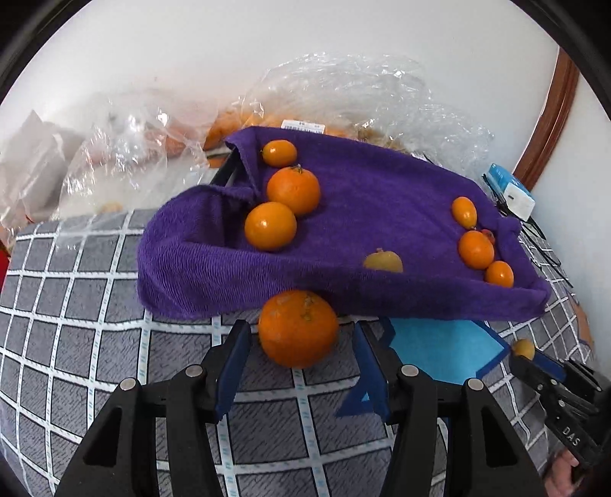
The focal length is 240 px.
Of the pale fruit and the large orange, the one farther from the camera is the pale fruit.
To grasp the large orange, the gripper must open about 0.04 m.
